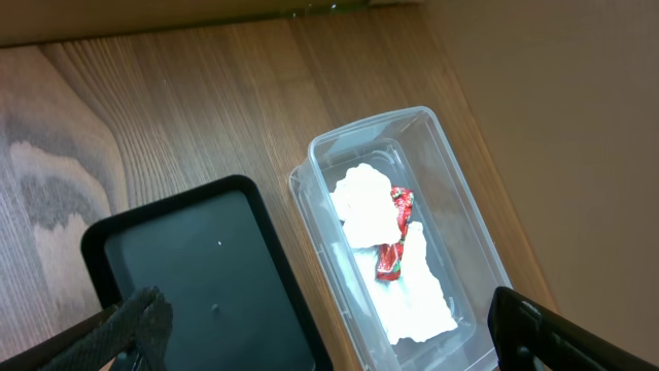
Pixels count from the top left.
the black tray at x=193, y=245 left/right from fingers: Left by 162 millimetres.
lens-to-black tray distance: 395 millimetres.
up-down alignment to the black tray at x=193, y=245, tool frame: Down by 165 millimetres.
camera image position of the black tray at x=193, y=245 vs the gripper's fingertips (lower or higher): Higher.
